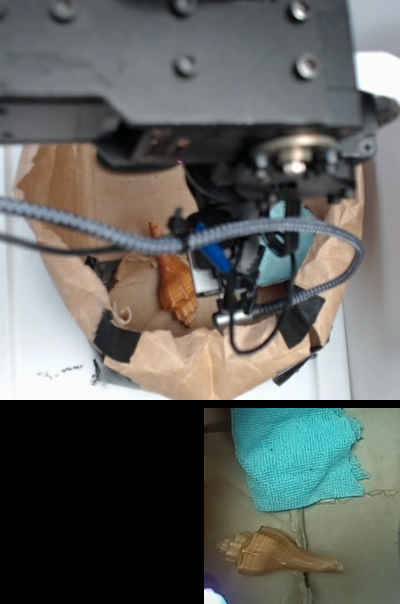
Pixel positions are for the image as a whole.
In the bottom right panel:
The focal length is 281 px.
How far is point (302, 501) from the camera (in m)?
0.193
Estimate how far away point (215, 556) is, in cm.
20.7
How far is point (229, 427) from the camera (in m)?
0.200
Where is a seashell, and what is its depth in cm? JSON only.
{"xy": [277, 553], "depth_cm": 18.1}
